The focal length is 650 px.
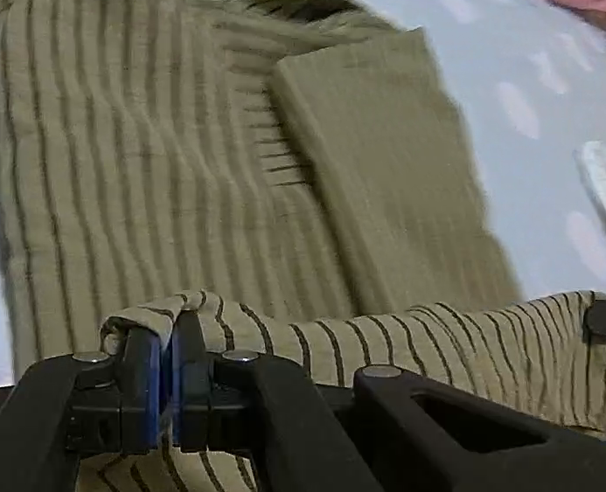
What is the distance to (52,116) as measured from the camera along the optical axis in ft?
0.795

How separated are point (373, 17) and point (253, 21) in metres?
0.116

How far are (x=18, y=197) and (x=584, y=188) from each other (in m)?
0.554

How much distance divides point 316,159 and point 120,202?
0.390 ft

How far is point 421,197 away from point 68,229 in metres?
0.211

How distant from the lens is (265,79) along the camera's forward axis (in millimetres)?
352

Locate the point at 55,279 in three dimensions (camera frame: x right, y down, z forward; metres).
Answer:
(-0.086, 0.013, 0.219)

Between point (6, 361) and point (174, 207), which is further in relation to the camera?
point (174, 207)

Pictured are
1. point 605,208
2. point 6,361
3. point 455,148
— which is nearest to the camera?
point 6,361

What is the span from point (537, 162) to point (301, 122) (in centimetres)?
31.9

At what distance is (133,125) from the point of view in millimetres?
263

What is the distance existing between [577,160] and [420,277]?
397 mm

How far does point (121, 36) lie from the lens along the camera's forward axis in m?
0.277

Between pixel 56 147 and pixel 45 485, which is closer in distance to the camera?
pixel 45 485

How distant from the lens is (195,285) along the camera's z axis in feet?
0.831

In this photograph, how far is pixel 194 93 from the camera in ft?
0.963

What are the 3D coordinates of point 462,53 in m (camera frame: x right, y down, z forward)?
(0.158, -0.179, 0.604)

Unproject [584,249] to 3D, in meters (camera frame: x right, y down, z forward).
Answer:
(0.252, 0.008, 0.550)

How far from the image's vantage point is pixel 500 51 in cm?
67.3

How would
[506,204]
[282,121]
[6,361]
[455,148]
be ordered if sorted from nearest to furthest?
[6,361] < [282,121] < [455,148] < [506,204]

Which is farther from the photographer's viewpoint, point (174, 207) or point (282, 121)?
point (282, 121)

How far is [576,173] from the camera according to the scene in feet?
2.053

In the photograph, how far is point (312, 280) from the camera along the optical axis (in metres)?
0.297
